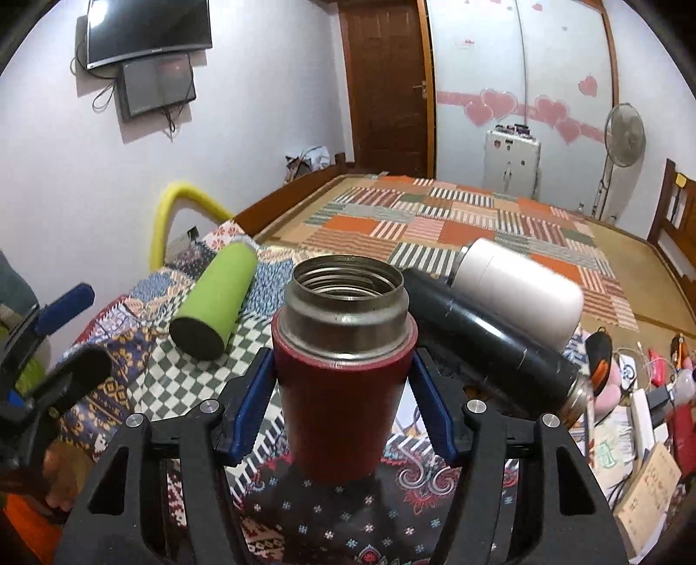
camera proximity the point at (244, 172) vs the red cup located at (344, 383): The red cup located at (344, 383)
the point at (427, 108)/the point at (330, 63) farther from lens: The point at (330, 63)
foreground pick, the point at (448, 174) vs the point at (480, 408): The point at (480, 408)
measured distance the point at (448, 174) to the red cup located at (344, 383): 7 feet
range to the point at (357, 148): 9 feet
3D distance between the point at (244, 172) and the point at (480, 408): 6 feet
